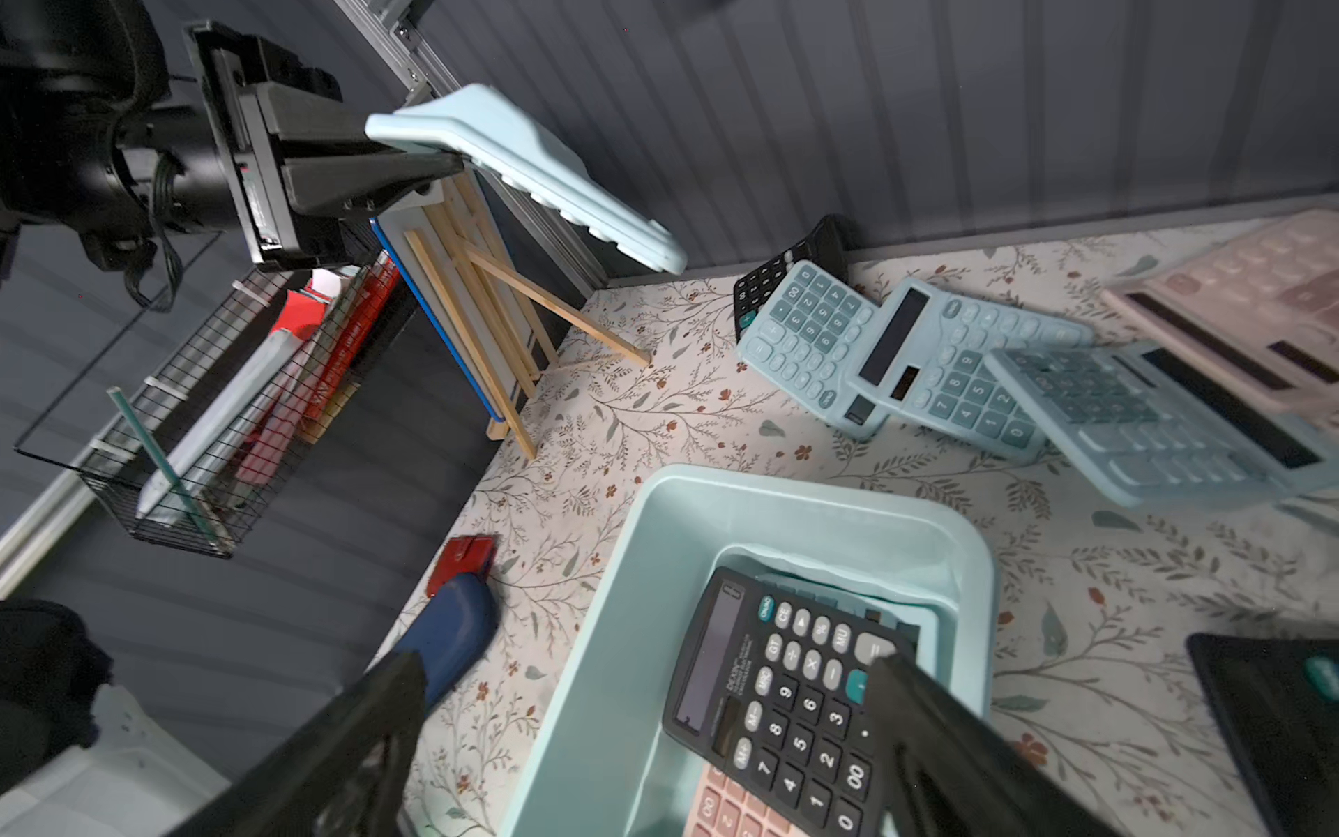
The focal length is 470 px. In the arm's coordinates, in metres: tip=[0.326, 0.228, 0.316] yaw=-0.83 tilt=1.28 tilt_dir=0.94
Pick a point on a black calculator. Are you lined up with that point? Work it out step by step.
Black calculator: pixel (764, 707)
Going straight down, the gripper lands at: (921, 819)
Gap right in the image ≈ -0.071 m
Gap up in the image ≈ 0.053 m
Image right, in the arm's axes = (cos(yaw), sin(yaw)) = (cos(-0.83), sin(-0.83)) = (0.675, -0.738)
Image up, in the arm's axes = (-sin(yaw), cos(yaw)) = (0.738, 0.675)
Move = gap right × image right + gap up × image up = -0.071 × (0.675, -0.738) + 0.053 × (0.738, 0.675) = (-0.009, 0.088) m
New position = tip + move = (0.326, 0.228) + (-0.009, 0.088) = (0.317, 0.316) m
Length of the move = √((-0.009)² + 0.088²) = 0.088 m
Lined up (within 0.02 m)? 0.088 ≥ 0.02, so no
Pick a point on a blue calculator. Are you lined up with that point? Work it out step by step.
Blue calculator: pixel (867, 361)
Going straight down, the gripper lands at: (921, 819)
Gap right in the image ≈ 0.068 m, ignoring height (the point only appears left of the landing spot because of the viewpoint)
Gap up in the image ≈ 0.291 m
Image right, in the arm's axes = (cos(yaw), sin(yaw)) = (cos(-0.83), sin(-0.83)) = (0.675, -0.738)
Image up, in the arm's axes = (-sin(yaw), cos(yaw)) = (0.738, 0.675)
Move = gap right × image right + gap up × image up = 0.068 × (0.675, -0.738) + 0.291 × (0.738, 0.675) = (0.261, 0.146) m
New position = tip + move = (0.326, 0.228) + (0.261, 0.146) = (0.587, 0.374) m
Length of the move = √(0.261² + 0.146²) = 0.299 m
Lined up (within 0.02 m)? 0.299 ≥ 0.02, so no
